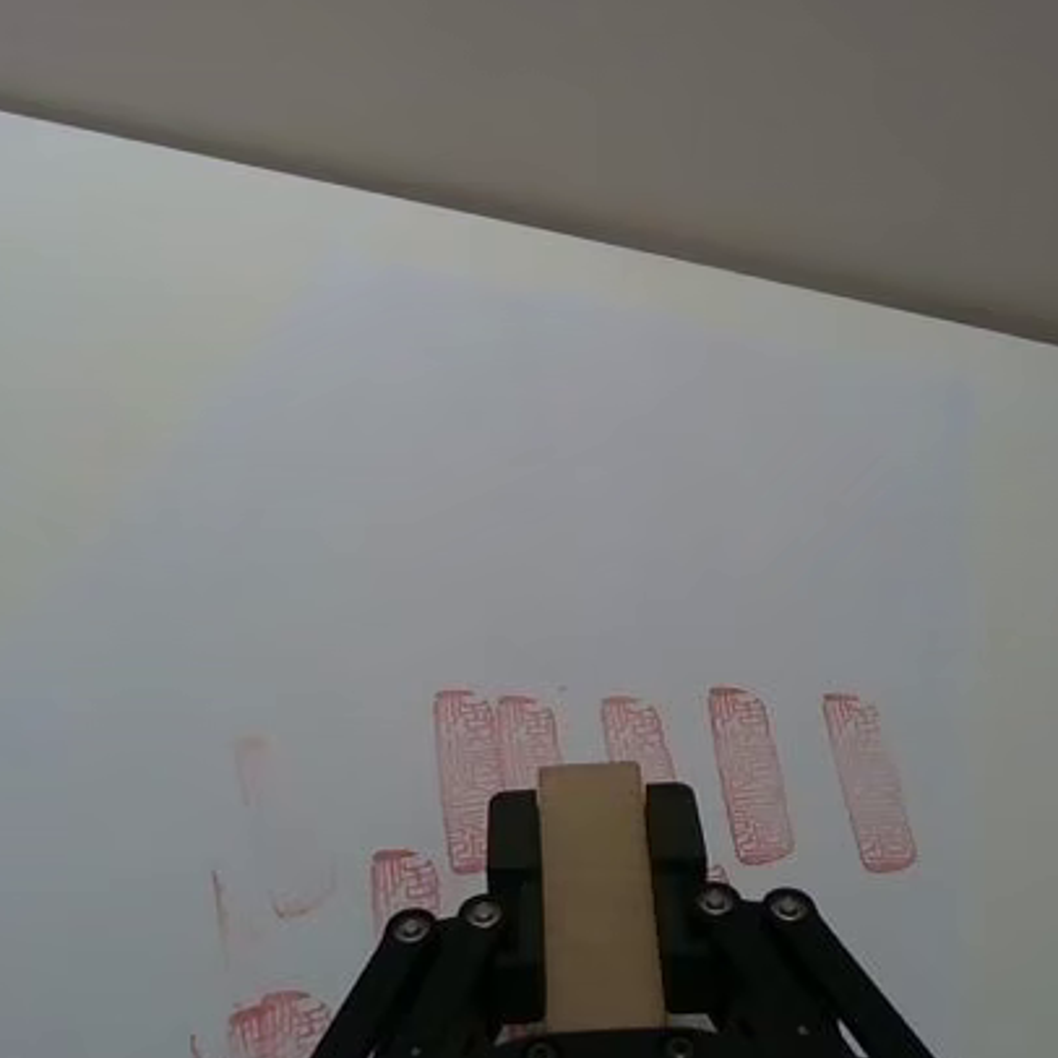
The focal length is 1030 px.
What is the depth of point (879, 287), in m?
0.33
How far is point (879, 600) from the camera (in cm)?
24.9
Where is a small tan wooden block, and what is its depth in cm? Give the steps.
Location: (595, 837)
Endpoints: (544, 899), (650, 895)
Apparent size = sqrt((650 - 544)^2 + (899 - 895)^2) = 106 px
True size ≈ 1.6 cm
Distance = focal length * true size / apparent size = 1030 * 1.6 / 106 = 15.5 cm
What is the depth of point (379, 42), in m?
0.33
